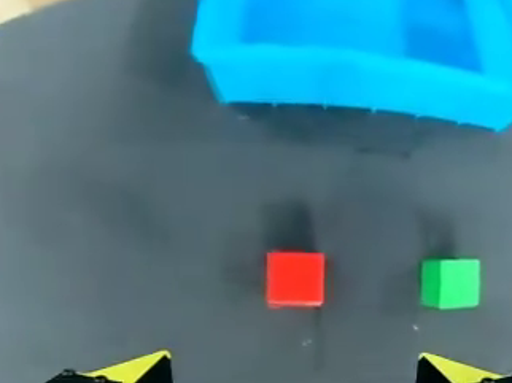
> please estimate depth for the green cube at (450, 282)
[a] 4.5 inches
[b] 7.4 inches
[b]
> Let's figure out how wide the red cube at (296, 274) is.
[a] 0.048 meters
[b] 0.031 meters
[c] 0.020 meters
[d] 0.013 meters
[b]
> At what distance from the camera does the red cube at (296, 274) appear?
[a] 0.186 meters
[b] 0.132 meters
[a]
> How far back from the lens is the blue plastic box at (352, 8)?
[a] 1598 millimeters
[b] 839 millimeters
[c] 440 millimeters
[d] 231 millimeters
[d]
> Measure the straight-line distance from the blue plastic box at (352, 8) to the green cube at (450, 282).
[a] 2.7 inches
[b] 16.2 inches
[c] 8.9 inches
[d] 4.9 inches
[c]
